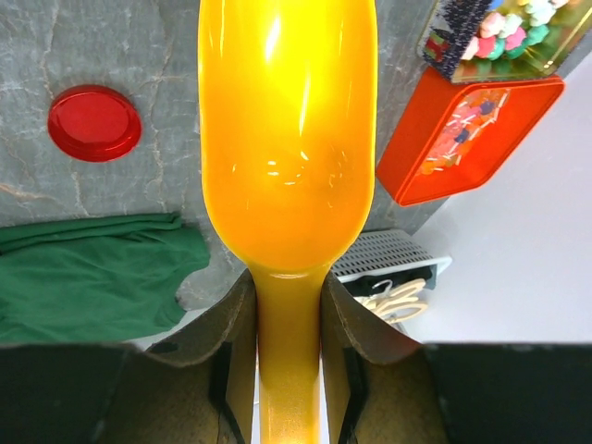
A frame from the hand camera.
Input: Find the depth of pixel x=133, y=200. (in mm) Digits only.
Output: 364
Input: Is it the case that pixel x=561, y=37 is closer to the camera than pixel x=229, y=189? Reply YES or NO.
Output: NO
Input: Looking at this photo, what's the depth of pixel x=360, y=267 in mm? Digits only.
Output: 526
